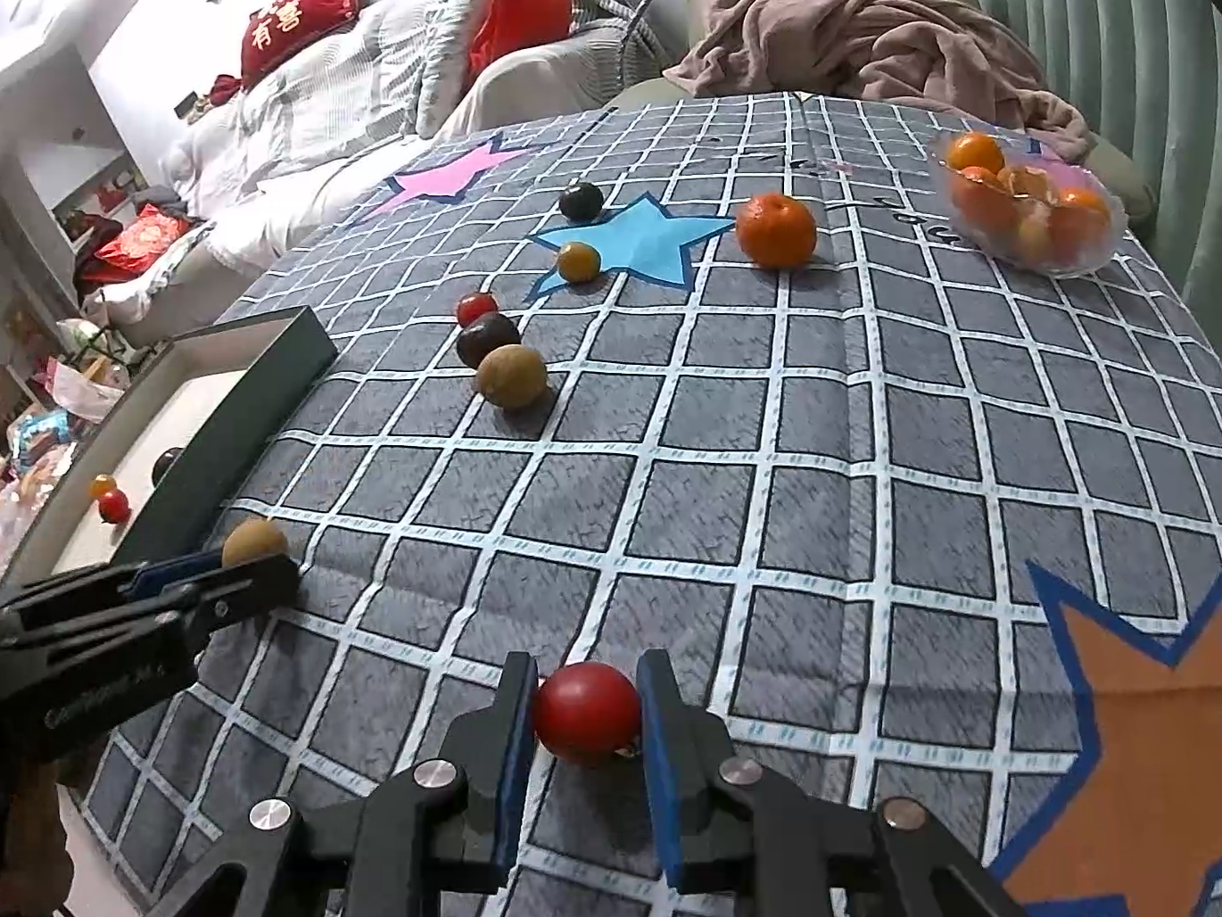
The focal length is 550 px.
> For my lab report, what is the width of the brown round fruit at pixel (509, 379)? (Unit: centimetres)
2.5 centimetres.
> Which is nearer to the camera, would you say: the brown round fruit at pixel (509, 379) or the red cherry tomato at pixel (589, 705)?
The red cherry tomato.
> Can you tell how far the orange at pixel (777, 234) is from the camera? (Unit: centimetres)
21.1 centimetres.
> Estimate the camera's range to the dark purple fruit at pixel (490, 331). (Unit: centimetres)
21.6 centimetres.
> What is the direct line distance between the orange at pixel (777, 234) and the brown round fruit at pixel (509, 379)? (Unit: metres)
0.140 metres.
